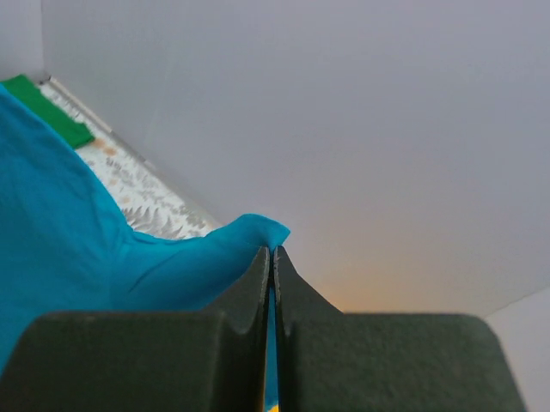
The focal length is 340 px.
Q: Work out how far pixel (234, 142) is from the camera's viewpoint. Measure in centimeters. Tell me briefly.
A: Pixel (234, 142) appears at a camera distance of 72.9cm.
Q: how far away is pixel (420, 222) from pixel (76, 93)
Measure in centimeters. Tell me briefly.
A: Pixel (76, 93) and pixel (420, 222) sit about 92.5cm from each other.
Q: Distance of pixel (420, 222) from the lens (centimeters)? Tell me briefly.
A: In this image, the depth of pixel (420, 222) is roughly 61.1cm.
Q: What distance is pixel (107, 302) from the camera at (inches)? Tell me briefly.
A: In camera coordinates, pixel (107, 302) has a depth of 10.5in.
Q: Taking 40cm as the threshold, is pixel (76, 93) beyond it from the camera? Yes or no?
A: Yes
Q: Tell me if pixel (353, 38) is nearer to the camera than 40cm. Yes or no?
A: No
